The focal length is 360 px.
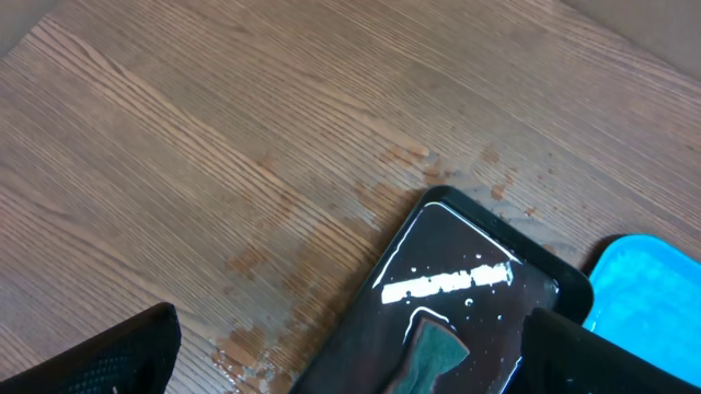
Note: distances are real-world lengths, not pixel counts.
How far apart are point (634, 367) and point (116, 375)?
99 millimetres

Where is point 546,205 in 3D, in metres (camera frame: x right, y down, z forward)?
(0.210, 0.008, 0.382)

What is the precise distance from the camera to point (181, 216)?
1.235ft

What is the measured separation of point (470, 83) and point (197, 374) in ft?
1.393

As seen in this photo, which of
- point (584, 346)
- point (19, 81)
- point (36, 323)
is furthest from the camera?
point (19, 81)

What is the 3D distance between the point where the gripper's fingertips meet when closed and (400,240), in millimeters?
279

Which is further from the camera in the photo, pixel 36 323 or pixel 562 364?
pixel 36 323

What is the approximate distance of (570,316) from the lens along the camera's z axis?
34.6 cm

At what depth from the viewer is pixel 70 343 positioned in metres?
0.352

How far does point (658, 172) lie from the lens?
1.279ft

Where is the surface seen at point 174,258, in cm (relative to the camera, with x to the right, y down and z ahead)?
(-18.4, 6.3, 36.8)

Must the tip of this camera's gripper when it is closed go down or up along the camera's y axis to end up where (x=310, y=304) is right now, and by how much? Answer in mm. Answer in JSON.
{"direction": "down", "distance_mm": 75}

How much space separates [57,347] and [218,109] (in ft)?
0.954

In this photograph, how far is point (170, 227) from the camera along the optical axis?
374mm

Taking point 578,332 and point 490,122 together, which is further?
point 490,122

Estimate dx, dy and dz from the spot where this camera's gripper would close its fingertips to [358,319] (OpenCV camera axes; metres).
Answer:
(0.008, 0.087, 0.260)

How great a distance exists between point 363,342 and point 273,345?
90 mm

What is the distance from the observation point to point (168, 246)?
37.0 cm

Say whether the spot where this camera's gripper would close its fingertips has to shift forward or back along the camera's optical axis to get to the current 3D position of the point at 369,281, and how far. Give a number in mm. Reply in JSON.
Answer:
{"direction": "forward", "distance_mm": 265}

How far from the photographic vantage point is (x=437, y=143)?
39.4 centimetres

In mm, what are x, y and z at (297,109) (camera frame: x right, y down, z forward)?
(-61, -99, 400)

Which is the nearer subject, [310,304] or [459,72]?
[310,304]

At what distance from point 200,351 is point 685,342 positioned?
1.597ft

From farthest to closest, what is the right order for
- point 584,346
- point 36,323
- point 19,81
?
point 19,81 → point 36,323 → point 584,346

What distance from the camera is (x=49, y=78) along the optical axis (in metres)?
0.405

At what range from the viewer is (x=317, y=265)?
14.49 inches

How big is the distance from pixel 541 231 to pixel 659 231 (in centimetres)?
12.9
